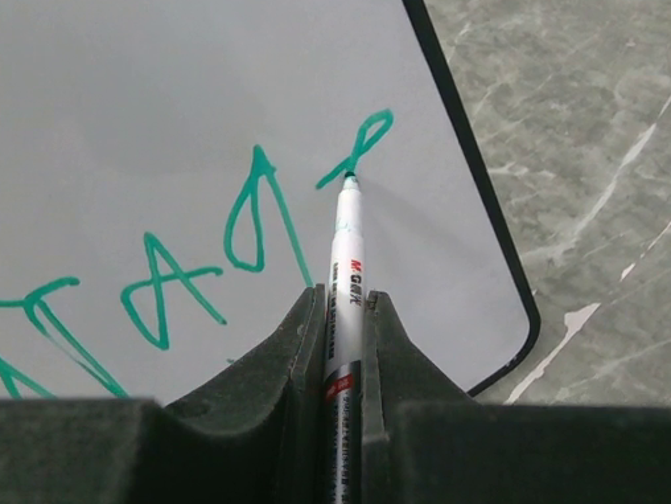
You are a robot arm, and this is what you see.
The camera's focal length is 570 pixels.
(1) Compute the depth of the surface at (662,134) in camera coordinates.
Solution: about 314 millimetres
(2) Which of the surface at (44,289) or the surface at (118,406) is the shorter distance from the camera?
Solution: the surface at (118,406)
(3) Quick one: depth of the white marker near (345,275)?
Solution: about 150 millimetres
(4) Say the depth of the surface at (506,135).
Solution: about 335 millimetres
